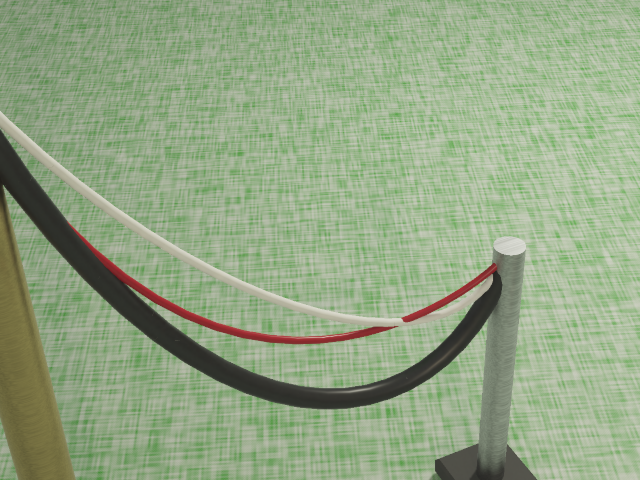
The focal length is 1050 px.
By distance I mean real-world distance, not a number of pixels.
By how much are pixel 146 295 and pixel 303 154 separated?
0.616m

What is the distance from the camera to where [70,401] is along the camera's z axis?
0.827 meters

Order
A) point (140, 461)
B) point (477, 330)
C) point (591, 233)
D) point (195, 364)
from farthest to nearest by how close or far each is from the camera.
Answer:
point (591, 233) → point (140, 461) → point (477, 330) → point (195, 364)

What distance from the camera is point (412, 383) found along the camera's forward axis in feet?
2.093

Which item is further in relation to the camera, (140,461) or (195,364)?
(140,461)

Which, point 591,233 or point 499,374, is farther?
point 591,233

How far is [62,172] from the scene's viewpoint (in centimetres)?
46.6

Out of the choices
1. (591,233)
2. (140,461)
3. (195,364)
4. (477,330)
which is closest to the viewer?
(195,364)

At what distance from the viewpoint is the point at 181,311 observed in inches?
21.13

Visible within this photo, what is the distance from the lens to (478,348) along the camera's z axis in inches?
33.89

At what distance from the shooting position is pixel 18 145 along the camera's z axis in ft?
3.803

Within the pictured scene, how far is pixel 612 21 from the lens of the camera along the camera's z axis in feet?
4.494

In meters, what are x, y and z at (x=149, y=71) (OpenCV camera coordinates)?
(-0.210, -0.208, 1.297)

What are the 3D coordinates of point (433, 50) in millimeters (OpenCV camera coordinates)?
(142, -237, 1318)

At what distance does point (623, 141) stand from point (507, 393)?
529mm

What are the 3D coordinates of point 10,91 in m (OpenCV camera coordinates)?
(-0.372, -0.179, 1.266)

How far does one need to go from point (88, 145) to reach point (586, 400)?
0.617 m

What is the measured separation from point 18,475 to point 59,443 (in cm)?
3.0

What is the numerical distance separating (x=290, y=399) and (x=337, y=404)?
0.111 ft

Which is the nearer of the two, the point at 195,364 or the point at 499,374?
the point at 195,364

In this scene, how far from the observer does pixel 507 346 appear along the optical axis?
2.141ft

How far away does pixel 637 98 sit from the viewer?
1.198 m

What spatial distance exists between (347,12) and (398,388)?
882 millimetres
